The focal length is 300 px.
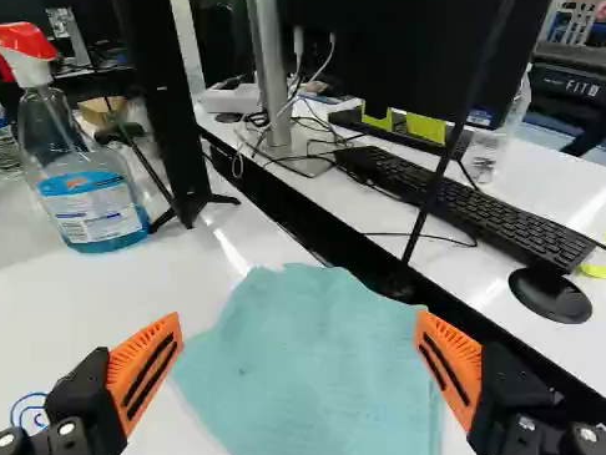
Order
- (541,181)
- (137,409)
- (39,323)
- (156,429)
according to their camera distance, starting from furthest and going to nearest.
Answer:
(541,181) > (39,323) > (156,429) > (137,409)

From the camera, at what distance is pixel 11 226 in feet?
1.54

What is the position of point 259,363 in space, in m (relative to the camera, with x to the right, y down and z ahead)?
(-0.040, 0.125, 0.264)

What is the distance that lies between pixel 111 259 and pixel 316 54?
517 mm

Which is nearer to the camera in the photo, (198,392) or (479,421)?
(479,421)

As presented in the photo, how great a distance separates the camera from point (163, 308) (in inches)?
13.51

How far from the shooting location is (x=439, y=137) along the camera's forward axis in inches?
20.99

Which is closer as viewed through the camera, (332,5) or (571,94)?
(332,5)

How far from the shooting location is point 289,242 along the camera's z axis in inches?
17.57

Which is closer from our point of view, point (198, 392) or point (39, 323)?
point (198, 392)

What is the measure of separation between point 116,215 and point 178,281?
127 mm

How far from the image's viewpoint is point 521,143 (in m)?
0.75

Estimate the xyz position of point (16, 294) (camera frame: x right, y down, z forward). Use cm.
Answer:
(-35.6, 8.4, 35.3)

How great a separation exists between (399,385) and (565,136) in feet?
11.16

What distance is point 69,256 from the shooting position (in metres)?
0.41

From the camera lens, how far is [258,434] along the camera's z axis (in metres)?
0.22

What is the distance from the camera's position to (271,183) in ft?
2.02

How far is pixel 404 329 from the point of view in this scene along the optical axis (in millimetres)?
297

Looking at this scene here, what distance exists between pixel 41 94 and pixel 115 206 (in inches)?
5.49

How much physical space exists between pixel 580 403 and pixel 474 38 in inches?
16.83

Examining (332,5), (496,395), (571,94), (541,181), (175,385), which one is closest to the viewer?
(496,395)

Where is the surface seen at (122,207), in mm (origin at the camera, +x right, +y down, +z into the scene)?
(-244, -26, 402)

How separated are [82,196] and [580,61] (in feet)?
11.27
